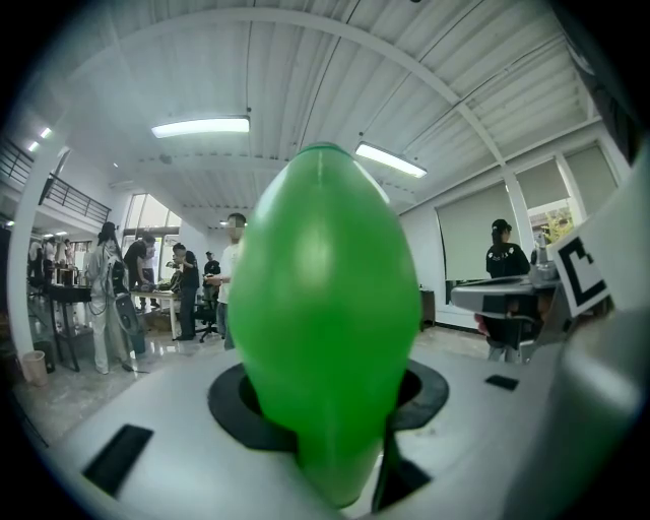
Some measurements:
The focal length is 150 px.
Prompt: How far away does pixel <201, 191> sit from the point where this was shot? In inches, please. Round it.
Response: 102

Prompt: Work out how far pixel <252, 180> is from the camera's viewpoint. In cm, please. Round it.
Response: 257

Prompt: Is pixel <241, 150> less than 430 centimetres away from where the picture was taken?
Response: yes

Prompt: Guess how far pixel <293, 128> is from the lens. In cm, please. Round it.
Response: 159

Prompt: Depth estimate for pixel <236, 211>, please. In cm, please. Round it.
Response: 362

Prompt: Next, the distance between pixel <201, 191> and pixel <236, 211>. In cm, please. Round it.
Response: 109

